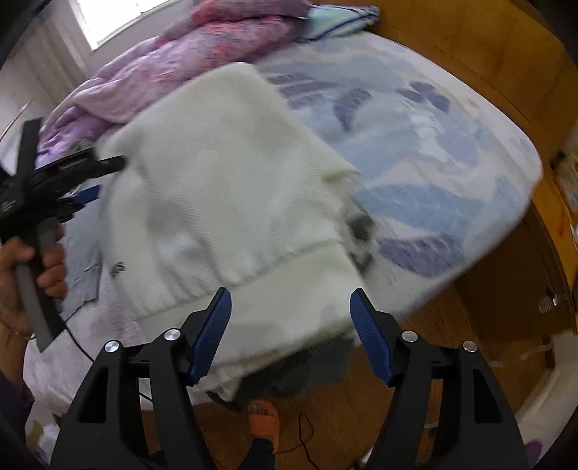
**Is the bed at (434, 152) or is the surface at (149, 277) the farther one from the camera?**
the bed at (434, 152)

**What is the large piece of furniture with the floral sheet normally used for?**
Sleeping or resting on

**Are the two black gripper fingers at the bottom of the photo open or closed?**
Open

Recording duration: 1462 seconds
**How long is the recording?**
The recording is 1462 seconds long.

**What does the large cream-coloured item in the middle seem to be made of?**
It seems to be made of fabric.

